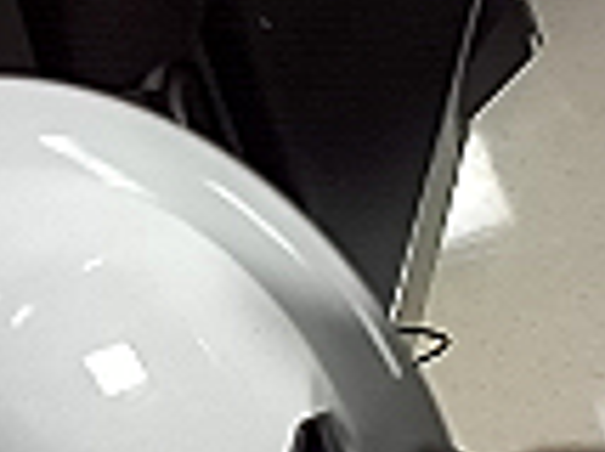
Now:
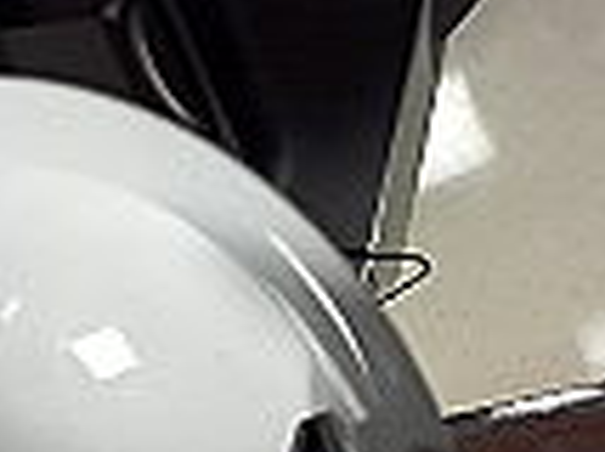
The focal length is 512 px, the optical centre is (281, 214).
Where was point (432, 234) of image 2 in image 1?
[450, 303]
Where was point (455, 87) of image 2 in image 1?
[477, 160]
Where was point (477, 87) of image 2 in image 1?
[500, 161]
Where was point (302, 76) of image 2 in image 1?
[332, 150]
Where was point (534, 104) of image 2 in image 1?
[557, 181]
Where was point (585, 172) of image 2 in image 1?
out of view
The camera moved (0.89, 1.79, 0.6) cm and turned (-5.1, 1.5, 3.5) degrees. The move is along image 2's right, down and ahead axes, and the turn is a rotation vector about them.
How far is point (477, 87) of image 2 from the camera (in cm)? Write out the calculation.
Same point in image 1: (500, 161)
Lens distortion: small
Without the rotation = (500, 161) rotated by (5.1, -1.5, -3.5) degrees = (482, 102)
Parallax in y = 102 - 87 = 15 px
Pixels from centre = 102 - 214 = -112 px
Depth = (focal length * move down - pixels from centre * move ahead) / parallax = (512 * 1.79 - (-112) * 0.6) / 15 = (916.48 - (-67.2)) / 15 = 983.68 / 15 = 65.6 cm
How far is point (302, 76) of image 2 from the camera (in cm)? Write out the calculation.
Same point in image 1: (332, 150)
Lens distortion: small
Without the rotation = (332, 150) rotated by (5.1, -1.5, -3.5) degrees = (314, 101)
Parallax in y = 101 - 76 = 25 px
Pixels from centre = 101 - 214 = -113 px
Depth = (focal length * move down - pixels from centre * move ahead) / parallax = (512 * 1.79 - (-113) * 0.6) / 25 = (916.48 - (-67.8)) / 25 = 984.28 / 25 = 39.4 cm
